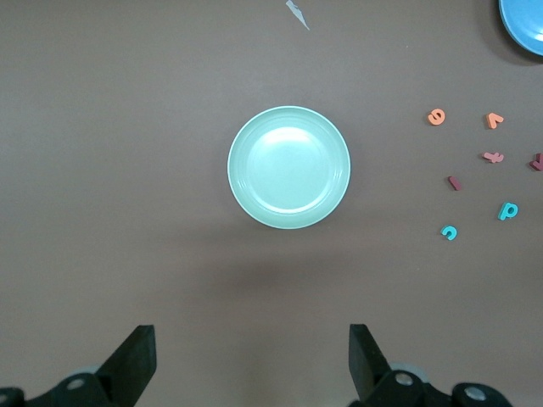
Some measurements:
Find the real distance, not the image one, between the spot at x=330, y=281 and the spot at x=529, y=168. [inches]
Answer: Close to 15.4 in.
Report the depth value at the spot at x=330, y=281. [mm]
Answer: Close to 584 mm.
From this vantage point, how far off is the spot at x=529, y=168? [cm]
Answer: Somewhere near 55.6 cm.
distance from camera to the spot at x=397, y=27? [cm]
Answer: Looks like 51.9 cm.
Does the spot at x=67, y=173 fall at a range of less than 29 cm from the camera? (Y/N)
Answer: N
